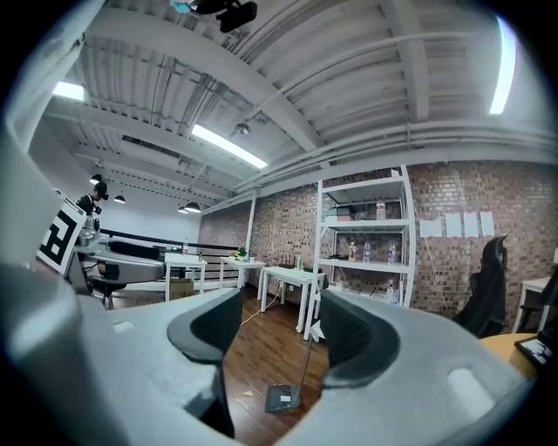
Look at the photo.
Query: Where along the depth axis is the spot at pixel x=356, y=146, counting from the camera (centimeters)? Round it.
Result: The camera is 155 centimeters from the spot at pixel x=356, y=146.
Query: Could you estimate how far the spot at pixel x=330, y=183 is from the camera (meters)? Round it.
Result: It's 2.17 meters away.
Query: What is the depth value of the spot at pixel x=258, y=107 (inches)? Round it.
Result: I'd estimate 44 inches.
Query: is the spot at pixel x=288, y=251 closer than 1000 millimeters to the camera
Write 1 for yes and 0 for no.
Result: 0
